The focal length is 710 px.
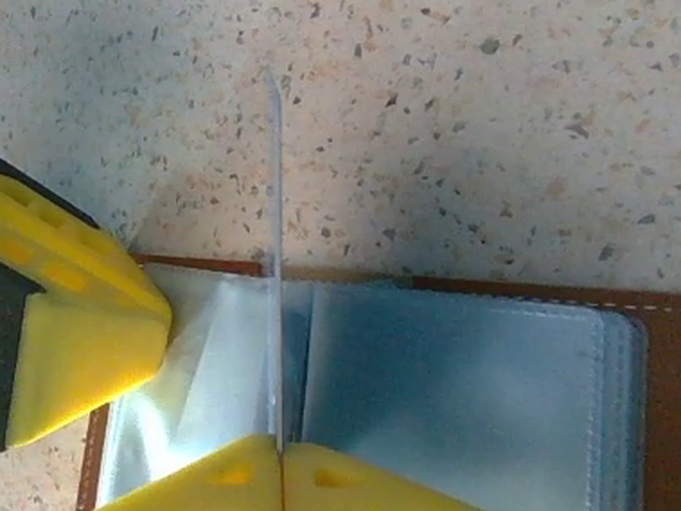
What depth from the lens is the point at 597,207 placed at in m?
0.124

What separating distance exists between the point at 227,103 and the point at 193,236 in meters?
0.036

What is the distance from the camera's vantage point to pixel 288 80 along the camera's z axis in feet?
0.543

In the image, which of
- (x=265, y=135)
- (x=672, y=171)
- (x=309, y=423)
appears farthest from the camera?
(x=265, y=135)

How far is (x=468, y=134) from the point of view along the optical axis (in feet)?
0.454

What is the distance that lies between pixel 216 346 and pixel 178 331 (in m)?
0.015

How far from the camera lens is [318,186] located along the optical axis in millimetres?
159

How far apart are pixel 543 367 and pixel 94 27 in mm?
173

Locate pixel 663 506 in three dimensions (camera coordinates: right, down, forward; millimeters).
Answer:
(47, 37, 110)

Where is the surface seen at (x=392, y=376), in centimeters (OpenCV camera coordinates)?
(0.9, 2.2, 13.0)

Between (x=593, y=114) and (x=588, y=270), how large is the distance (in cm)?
2.7

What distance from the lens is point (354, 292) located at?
5.39 inches

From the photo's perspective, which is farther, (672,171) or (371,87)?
(371,87)

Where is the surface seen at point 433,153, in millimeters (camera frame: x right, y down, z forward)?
(19, -20, 143)

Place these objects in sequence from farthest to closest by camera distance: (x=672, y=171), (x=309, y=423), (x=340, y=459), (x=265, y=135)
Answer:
1. (x=265, y=135)
2. (x=309, y=423)
3. (x=672, y=171)
4. (x=340, y=459)

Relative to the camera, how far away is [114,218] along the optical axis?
0.203 m

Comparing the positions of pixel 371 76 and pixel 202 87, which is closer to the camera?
pixel 371 76

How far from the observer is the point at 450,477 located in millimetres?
123

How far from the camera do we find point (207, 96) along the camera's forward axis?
0.596ft

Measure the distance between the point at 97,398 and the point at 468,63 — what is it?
10.5cm

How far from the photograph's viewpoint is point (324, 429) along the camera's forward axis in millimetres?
137

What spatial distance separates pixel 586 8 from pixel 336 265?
0.230 feet

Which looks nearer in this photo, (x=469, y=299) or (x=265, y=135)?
(x=469, y=299)
